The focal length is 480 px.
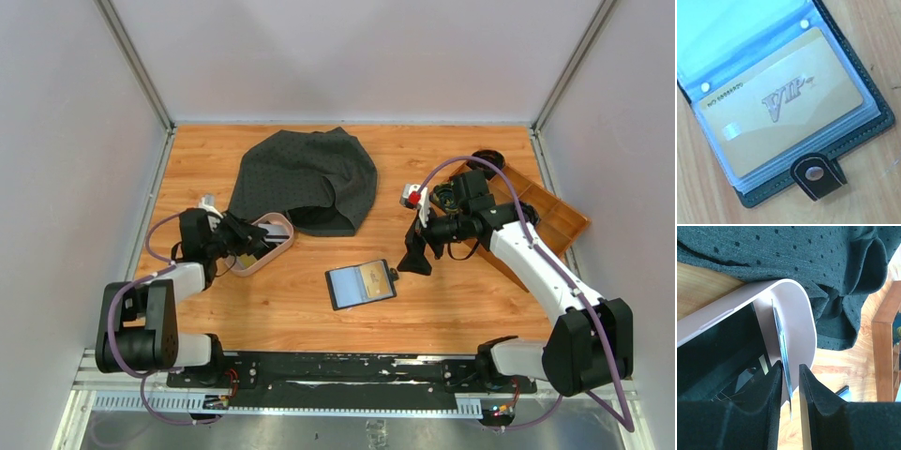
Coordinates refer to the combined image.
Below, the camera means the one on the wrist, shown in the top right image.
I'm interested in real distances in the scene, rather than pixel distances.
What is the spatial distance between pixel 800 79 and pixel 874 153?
0.061 metres

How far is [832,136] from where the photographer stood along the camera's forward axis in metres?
0.273

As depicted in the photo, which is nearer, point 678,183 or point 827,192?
point 827,192

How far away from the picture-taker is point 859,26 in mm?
289

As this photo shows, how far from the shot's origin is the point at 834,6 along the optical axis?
29.4cm

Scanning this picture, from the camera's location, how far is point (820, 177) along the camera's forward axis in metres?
0.253

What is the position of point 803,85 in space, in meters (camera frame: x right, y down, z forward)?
(0.008, -0.015, 0.277)

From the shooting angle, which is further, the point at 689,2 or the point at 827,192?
the point at 689,2

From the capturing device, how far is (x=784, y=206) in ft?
0.935

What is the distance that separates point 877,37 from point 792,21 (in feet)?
0.167

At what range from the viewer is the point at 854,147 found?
0.921 feet

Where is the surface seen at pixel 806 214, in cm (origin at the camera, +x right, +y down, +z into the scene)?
(1.0, 6.1, 28.2)

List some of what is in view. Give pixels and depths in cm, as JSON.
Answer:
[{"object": "tan card", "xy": [782, 102], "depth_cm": 27.8}]

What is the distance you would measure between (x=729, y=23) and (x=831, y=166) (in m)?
0.111

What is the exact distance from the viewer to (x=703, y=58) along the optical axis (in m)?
0.297

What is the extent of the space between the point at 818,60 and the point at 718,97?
6.3 centimetres

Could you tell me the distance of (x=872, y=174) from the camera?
277 mm
